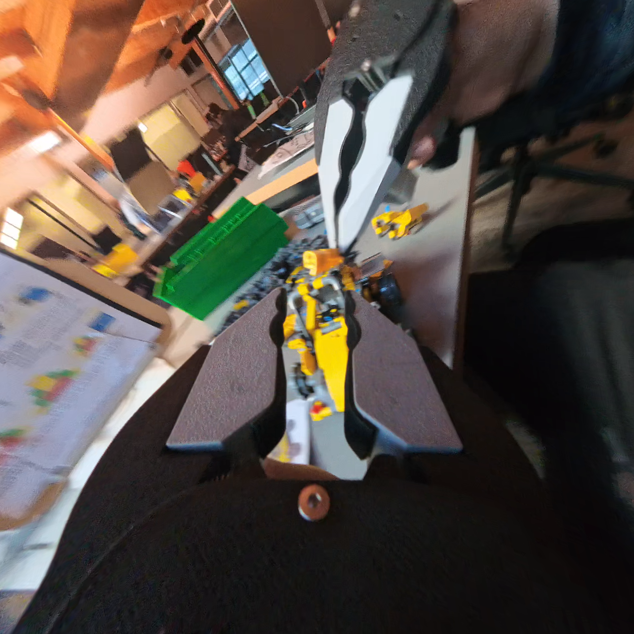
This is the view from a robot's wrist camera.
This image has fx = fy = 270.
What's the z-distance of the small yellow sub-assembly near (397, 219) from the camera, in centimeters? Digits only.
36.8

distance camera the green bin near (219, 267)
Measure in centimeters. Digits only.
54.8

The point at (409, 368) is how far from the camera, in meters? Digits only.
0.084

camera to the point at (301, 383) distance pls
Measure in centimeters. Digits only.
26.4

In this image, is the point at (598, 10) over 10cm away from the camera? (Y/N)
Y

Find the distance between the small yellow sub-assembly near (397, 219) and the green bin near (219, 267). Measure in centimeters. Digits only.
36.1

